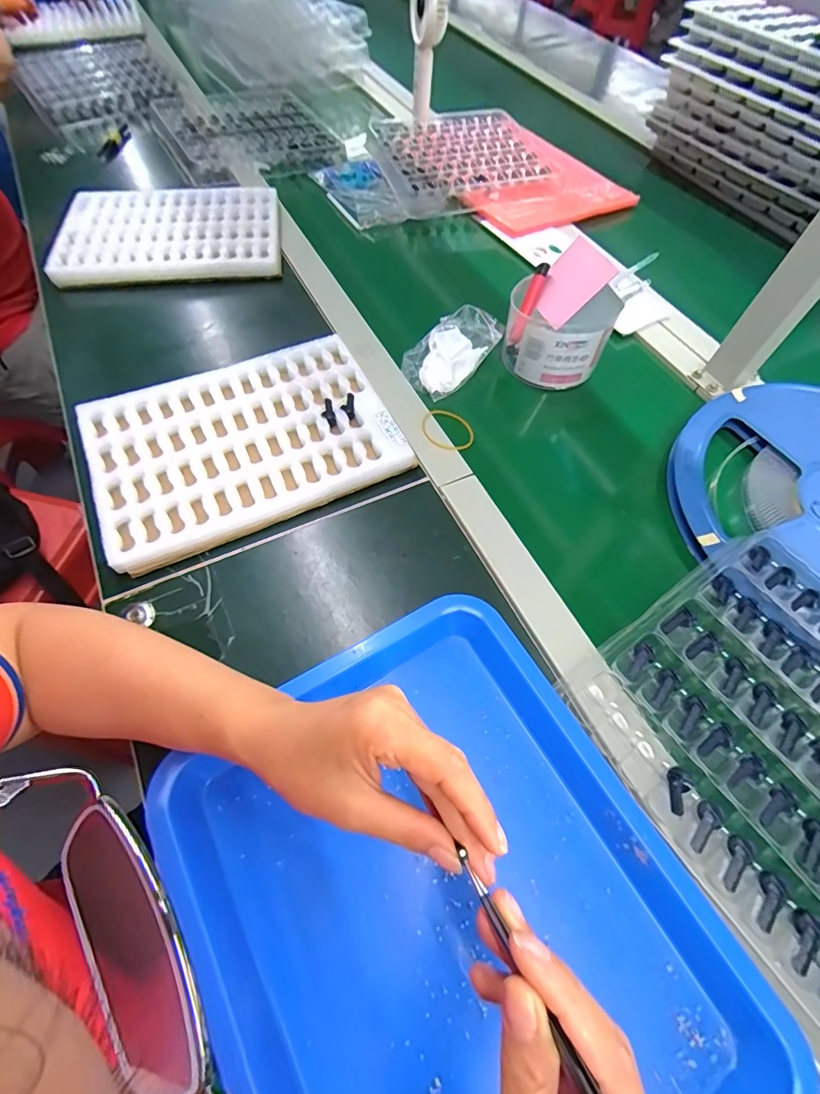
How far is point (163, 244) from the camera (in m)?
0.606
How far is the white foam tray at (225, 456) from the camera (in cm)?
45.0
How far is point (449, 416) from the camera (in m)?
0.486
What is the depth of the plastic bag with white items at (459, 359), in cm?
52.8
